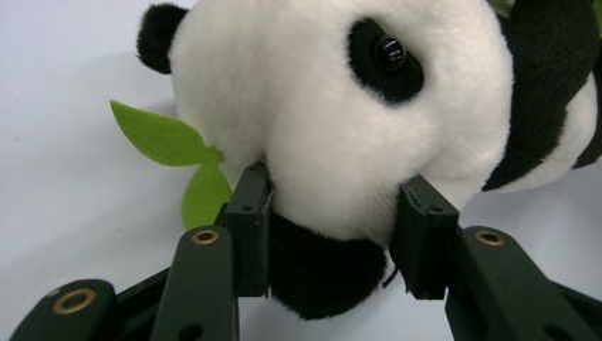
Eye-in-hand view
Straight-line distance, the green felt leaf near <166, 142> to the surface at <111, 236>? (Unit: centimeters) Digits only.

5.4

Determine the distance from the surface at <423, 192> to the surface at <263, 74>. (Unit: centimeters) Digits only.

5.1

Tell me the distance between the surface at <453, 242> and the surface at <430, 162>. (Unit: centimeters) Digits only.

2.7

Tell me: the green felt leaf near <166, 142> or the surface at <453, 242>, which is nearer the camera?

surface at <453, 242>

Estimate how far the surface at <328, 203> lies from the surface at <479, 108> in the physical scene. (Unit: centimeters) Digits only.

4.8

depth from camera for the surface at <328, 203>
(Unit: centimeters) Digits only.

8.1

